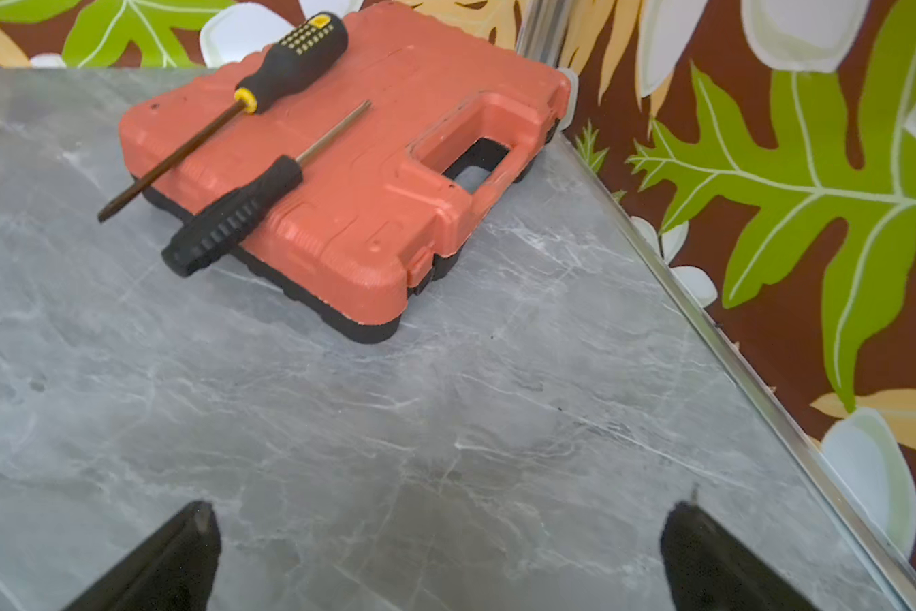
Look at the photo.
Question: sideways and vertical correction to aim the gripper at the black-and-yellow screwdriver at (302, 56) in centimeters? No need to be exact.
Answer: 9 centimetres left and 7 centimetres up

Question: what in-plane offset gets the end effector aligned with the black screwdriver at (233, 214) in the wrist cam view
In centimeters, please. No need to be exact.
Answer: 9 centimetres left and 2 centimetres up

Question: To grab the orange tool case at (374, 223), do I steer left or right?
Answer: left

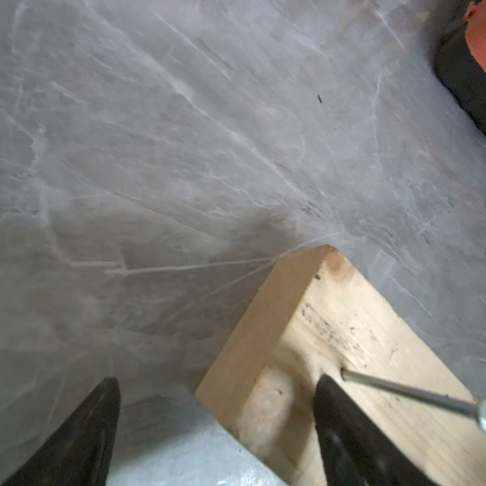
Question: sideways and vertical correction to aim the gripper at the wooden block in centimeters? No need to be exact.
Answer: 4 centimetres right and 1 centimetre up

